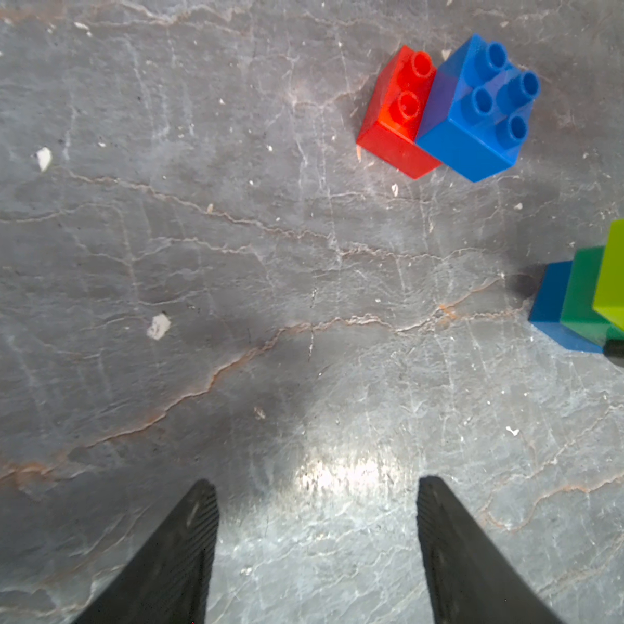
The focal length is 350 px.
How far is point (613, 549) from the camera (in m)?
0.19
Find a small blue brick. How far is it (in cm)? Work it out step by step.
Position in the image: (478, 109)
Opposite edges: (430, 93), (528, 126)
Apparent size = √((528 − 430)² + (126 − 93)²) = 103 px
Real size ≈ 3.5 cm
Distance from the camera = focal length × real size / apparent size = 350 × 3.5 / 103 = 11.9 cm
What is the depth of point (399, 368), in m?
0.15
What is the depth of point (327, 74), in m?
0.14
